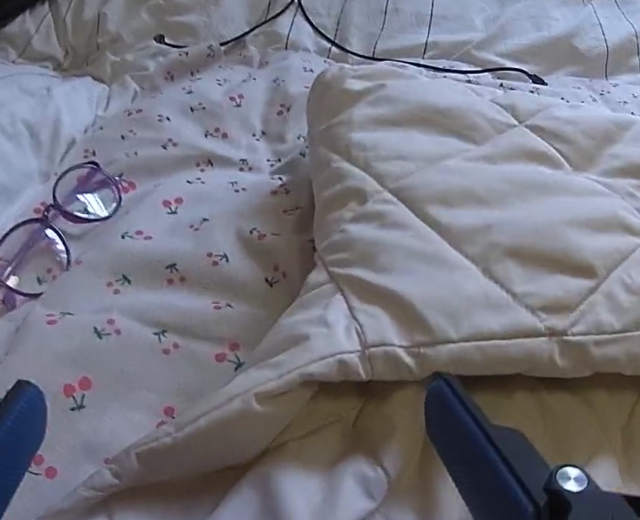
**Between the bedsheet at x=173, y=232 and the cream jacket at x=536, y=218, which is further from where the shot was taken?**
The bedsheet.

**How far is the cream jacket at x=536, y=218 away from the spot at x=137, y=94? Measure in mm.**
377mm.

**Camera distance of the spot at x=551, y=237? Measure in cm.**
18.4cm.

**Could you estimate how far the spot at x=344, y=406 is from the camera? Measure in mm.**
162mm.

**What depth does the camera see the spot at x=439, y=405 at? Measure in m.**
0.107m.

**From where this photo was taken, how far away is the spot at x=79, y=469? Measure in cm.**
16.5cm.

